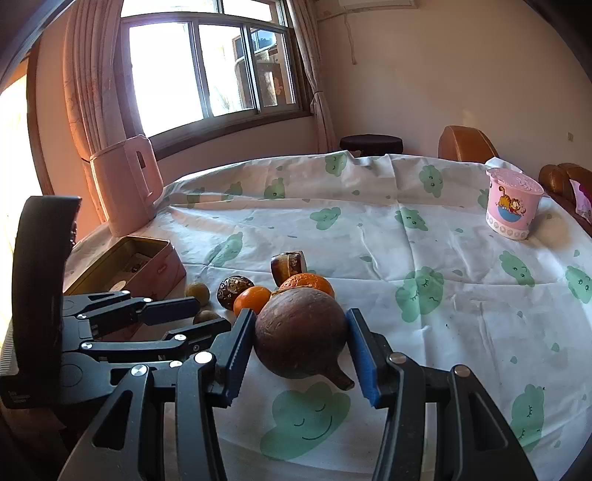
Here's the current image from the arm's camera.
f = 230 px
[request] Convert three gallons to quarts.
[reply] 12 quarts
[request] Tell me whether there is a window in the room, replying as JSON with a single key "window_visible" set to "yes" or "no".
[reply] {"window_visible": "yes"}
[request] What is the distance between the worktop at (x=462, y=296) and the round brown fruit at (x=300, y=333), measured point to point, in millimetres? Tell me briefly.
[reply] That's roughly 172 millimeters.
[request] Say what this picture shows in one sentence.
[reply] A black robotic gripper holds a round brown object with a stubby stem over a table covered with a white and green patterned cloth.
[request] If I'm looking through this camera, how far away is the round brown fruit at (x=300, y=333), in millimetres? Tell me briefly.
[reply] I'd estimate 95 millimeters.
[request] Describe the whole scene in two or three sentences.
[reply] A table with a white cloth printed with smiling green shapes stands in a room with a large window and pale walls. On it are a pink pitcher, a box, some orange and brown round items and a pink cup with a cartoon picture, while brown chairs and a dark stool stand behind. In the foreground, black gripper jaws are closed around a round brown object.
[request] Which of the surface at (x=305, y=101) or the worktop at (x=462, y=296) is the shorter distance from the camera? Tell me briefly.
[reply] Closer: the worktop at (x=462, y=296)
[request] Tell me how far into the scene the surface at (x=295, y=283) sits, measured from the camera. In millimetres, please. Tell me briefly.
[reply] About 176 millimeters.
